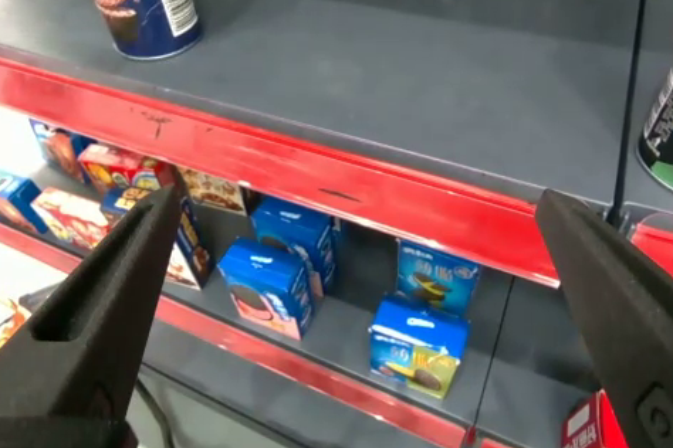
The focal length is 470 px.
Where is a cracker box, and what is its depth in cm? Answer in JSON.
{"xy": [266, 274], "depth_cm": 53.6}
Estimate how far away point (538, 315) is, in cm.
60.5
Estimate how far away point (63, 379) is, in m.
0.069
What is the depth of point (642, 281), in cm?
9.1
